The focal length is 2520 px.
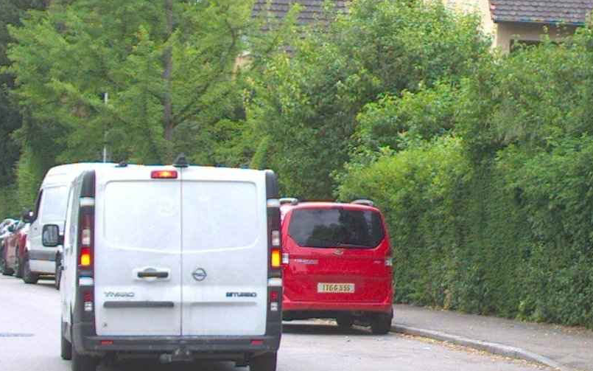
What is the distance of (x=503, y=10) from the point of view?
58.3m

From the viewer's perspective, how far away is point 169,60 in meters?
66.5

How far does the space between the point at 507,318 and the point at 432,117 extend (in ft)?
28.0

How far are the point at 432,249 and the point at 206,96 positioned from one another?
29618 millimetres

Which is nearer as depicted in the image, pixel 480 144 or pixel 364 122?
pixel 480 144

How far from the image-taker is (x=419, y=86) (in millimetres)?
49251

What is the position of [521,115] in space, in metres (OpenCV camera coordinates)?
(3.05, -0.94, 34.05)

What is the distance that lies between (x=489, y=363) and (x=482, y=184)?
9716mm

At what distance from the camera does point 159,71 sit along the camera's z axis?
6830 cm

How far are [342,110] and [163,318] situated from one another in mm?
27044

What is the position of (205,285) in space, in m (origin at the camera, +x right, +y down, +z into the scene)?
(-0.79, 0.85, 21.70)

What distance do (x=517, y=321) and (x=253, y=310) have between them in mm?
12663

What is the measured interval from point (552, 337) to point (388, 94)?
61.4 ft

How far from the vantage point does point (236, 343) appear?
21.7 metres

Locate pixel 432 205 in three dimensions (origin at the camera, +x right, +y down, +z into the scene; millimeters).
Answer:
(2136, 311, 39592)

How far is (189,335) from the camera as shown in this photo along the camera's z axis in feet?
71.5

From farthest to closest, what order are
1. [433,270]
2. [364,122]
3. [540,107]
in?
[364,122] > [433,270] > [540,107]

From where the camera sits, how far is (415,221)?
40.5 meters

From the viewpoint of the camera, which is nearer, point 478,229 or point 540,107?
point 540,107

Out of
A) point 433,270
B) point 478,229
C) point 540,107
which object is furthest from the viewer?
point 433,270

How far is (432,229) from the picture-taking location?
131ft

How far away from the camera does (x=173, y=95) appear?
221 feet
